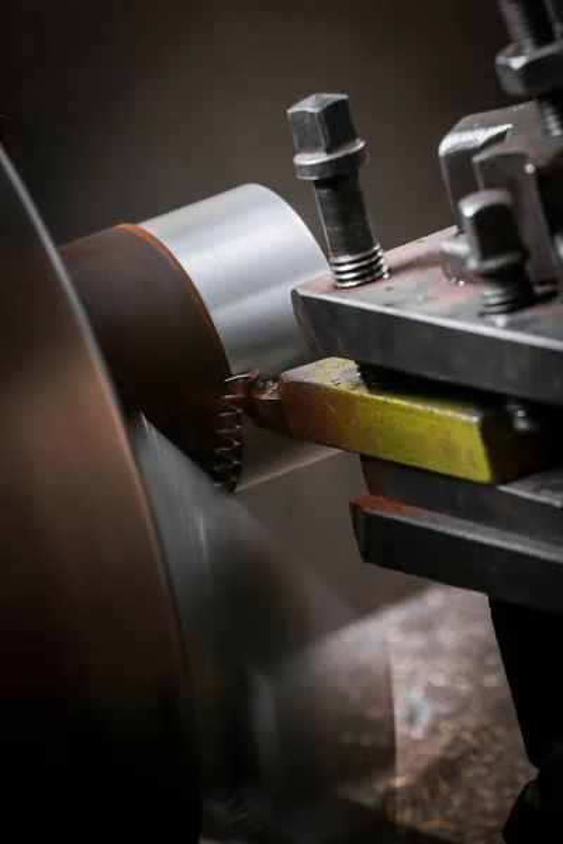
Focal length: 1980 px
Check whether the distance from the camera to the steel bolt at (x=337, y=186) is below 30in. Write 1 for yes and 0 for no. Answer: 1
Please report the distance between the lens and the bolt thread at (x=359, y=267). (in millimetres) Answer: 478mm
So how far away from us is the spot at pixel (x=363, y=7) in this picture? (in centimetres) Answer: 69.3cm
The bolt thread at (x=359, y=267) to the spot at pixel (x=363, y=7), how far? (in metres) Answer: 0.241m
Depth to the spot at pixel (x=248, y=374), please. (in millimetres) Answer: 561mm
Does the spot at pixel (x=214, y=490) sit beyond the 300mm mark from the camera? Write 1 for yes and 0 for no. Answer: 1
